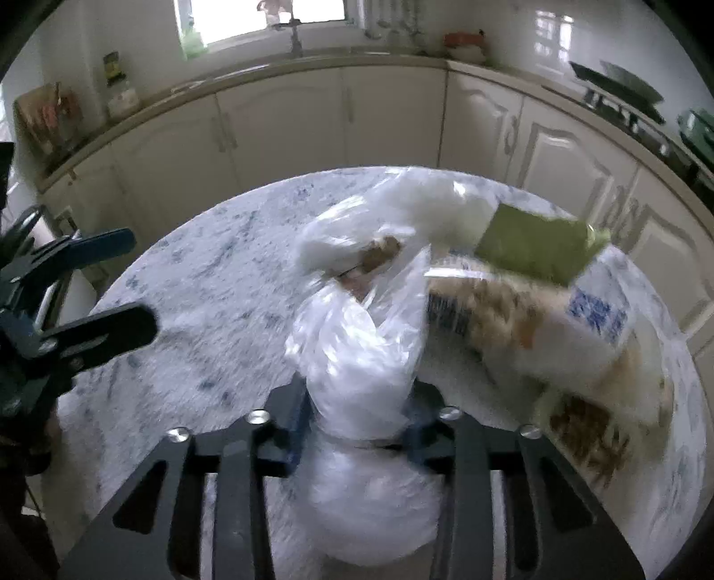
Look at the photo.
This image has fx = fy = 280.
(1) Which one is farther, camera-wise: the surface at column 380, row 171 or the surface at column 383, row 77?
Solution: surface at column 383, row 77
(2) Find the real distance, not the image one, between the surface at column 380, row 171 and the surface at column 305, row 374. Report lengths in mm. Just the number.
Solution: 188
(3) What depth does the camera see the surface at column 292, row 238 at? Report lengths in mm. Just the number.
Solution: 172
(4) Depth to the surface at column 439, row 301, please. Report lengths in mm. Just the number.
Solution: 108
(5) What is the depth value of the surface at column 305, row 374? Report lengths in mm. Just the number.
Solution: 102
